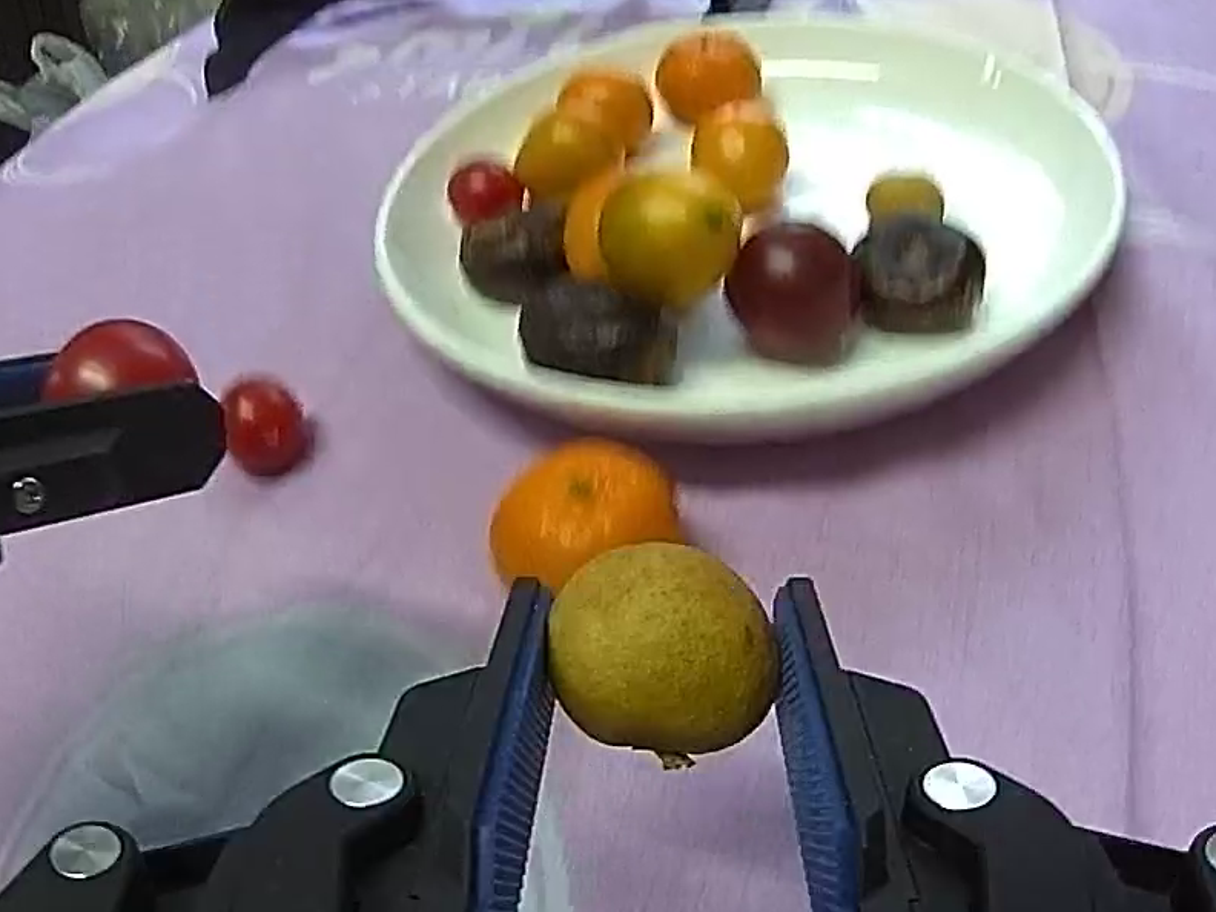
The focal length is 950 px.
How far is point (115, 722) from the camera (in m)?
0.21
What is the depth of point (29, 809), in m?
0.19
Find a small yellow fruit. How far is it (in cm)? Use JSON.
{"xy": [664, 662], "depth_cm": 10.4}
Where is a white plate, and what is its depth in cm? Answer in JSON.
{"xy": [1023, 155], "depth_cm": 32.7}
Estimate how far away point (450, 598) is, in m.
0.23
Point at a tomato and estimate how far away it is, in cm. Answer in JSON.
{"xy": [109, 356], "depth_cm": 13.6}
